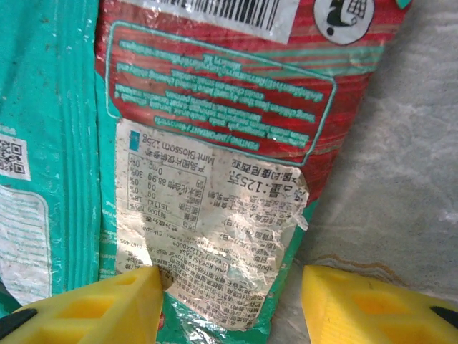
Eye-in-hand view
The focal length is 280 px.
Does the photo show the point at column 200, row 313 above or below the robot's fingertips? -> below
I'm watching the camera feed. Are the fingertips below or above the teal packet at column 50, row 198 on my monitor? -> below
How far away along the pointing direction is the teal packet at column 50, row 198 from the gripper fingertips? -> 1.4 centimeters
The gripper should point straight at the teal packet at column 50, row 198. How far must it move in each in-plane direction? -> 6.3 centimeters left / 2.3 centimeters up
